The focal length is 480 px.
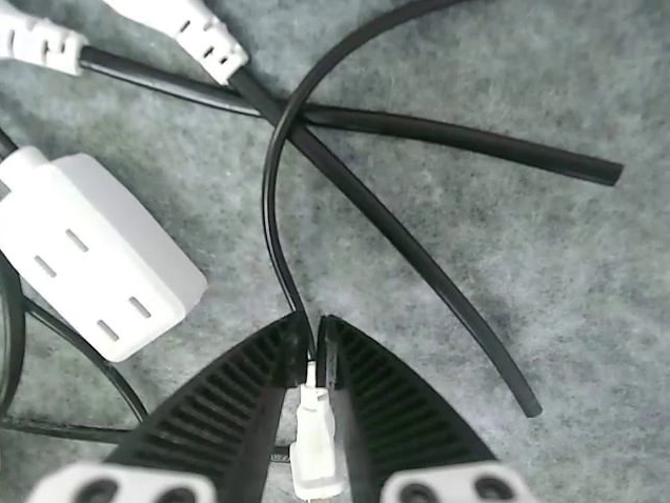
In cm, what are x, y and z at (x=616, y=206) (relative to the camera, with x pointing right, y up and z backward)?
(7.4, 1.2, -12.7)

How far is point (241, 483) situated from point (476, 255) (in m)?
0.085

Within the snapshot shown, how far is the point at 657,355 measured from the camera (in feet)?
0.465

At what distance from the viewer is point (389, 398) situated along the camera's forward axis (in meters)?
0.098

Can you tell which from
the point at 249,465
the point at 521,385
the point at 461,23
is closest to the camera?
the point at 249,465

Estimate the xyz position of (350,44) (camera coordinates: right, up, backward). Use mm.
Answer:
(3, 45, -105)

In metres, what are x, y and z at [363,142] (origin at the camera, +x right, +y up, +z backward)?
(0.007, 0.028, -0.124)

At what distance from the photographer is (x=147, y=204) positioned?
0.134 meters

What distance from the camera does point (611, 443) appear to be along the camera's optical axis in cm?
15.4

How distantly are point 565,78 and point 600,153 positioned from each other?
21 millimetres

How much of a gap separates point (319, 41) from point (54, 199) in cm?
7.4

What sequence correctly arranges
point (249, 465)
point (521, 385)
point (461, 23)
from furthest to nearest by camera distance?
1. point (521, 385)
2. point (461, 23)
3. point (249, 465)

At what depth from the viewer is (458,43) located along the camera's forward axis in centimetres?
11.5

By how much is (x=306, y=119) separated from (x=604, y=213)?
8.2cm

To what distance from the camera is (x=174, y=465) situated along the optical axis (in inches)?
3.16

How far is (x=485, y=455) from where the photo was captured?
0.273 feet

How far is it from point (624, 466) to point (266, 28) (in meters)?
0.171

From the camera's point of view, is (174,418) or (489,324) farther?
(489,324)

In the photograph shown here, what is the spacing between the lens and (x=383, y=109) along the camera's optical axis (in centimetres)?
12.1

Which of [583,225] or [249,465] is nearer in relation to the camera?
[249,465]

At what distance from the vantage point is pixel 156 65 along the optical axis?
121mm

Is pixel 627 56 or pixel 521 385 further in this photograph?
pixel 521 385

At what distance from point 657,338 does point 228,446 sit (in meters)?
0.125
